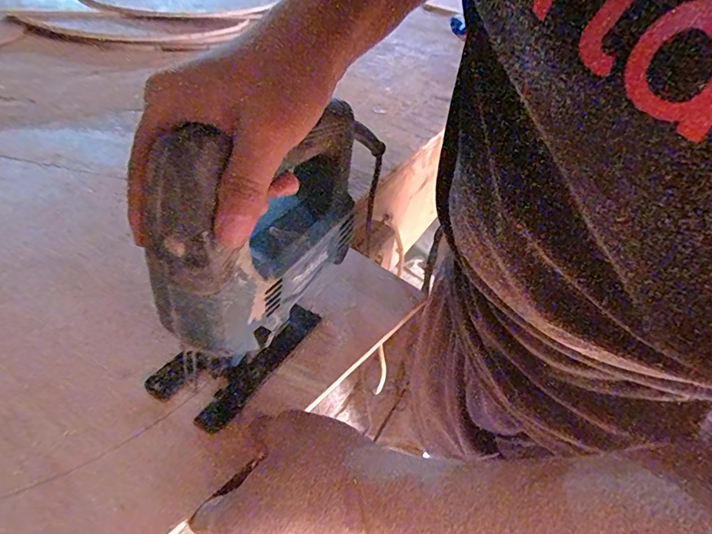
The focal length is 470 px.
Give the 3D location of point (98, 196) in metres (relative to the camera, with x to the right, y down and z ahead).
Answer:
(-0.279, -0.076, 0.519)

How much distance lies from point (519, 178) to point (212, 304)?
215mm

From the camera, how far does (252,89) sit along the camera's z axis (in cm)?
25.3

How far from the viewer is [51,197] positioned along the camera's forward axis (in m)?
0.509

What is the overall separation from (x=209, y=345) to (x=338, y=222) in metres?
0.137

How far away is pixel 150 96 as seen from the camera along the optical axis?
0.248 m

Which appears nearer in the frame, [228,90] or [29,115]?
[228,90]

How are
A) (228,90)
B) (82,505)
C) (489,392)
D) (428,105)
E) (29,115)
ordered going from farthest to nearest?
1. (428,105)
2. (29,115)
3. (489,392)
4. (82,505)
5. (228,90)

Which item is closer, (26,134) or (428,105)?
(26,134)

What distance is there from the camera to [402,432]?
1200 millimetres

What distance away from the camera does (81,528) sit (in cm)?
27.7

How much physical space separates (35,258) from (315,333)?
0.891ft

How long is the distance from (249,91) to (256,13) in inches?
38.15

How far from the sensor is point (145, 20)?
98.5cm

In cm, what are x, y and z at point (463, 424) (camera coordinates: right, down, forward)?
(13.3, 19.3, 57.3)

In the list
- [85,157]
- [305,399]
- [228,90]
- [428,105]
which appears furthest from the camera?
[428,105]

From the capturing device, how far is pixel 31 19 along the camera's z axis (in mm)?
918

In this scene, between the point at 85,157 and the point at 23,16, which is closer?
the point at 85,157

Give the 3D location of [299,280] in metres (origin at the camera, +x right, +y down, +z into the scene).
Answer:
(-0.042, 0.010, 0.351)

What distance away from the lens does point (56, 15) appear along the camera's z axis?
93.9 centimetres

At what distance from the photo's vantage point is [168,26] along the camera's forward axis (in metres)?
0.965

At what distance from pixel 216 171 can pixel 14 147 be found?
18.95 inches

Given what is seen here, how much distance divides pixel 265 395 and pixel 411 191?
51.3 centimetres
